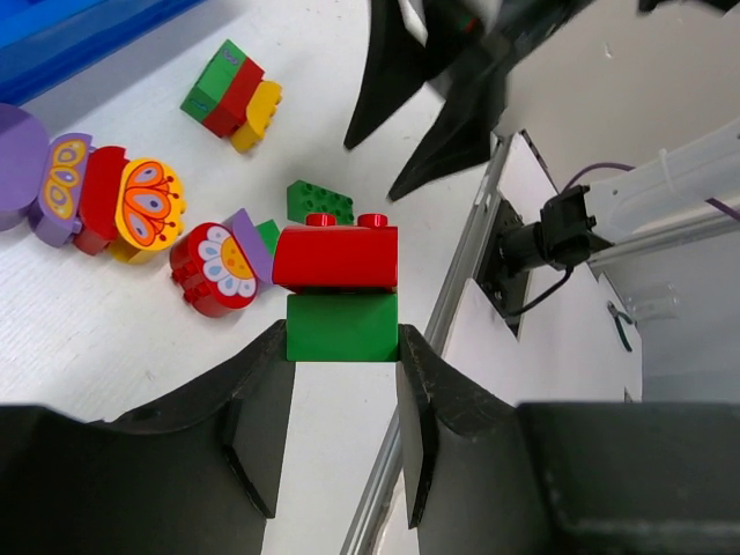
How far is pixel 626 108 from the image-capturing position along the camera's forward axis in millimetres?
747

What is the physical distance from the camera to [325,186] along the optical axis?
1.464 feet

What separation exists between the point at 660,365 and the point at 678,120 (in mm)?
710

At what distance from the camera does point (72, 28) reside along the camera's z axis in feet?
0.818

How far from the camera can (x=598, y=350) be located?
0.847 metres

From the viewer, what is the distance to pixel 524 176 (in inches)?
31.47

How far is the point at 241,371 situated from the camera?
0.325 feet

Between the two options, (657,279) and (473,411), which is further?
(657,279)

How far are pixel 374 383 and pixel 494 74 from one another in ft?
0.925

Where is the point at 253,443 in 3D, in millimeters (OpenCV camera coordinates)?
(-22, 33, 93)

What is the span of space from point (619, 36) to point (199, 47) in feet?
2.083

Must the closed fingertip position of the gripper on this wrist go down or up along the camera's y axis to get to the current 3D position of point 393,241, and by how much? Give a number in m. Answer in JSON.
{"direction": "up", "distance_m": 0.027}

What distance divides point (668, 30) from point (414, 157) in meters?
0.615

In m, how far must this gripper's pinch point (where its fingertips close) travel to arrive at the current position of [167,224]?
0.191

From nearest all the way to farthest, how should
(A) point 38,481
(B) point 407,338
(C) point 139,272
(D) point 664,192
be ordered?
(A) point 38,481 → (B) point 407,338 → (C) point 139,272 → (D) point 664,192

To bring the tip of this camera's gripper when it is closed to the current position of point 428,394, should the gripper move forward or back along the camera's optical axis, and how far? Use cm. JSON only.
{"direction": "back", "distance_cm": 6.4}

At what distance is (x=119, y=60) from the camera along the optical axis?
329mm

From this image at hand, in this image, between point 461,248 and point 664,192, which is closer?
point 664,192

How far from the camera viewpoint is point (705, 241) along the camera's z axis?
889mm

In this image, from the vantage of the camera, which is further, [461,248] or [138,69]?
[461,248]

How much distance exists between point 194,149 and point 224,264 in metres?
0.107

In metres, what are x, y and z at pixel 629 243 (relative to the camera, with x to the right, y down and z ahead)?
(0.527, -0.076, 0.885)

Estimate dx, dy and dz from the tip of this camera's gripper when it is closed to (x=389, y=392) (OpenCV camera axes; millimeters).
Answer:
(32, 89, 286)

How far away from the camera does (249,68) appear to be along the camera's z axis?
372 mm

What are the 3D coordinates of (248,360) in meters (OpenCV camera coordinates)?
(-0.027, 0.018, 0.106)

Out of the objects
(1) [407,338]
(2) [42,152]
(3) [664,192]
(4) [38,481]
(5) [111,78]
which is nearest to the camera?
(4) [38,481]

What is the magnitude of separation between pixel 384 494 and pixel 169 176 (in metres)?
0.314
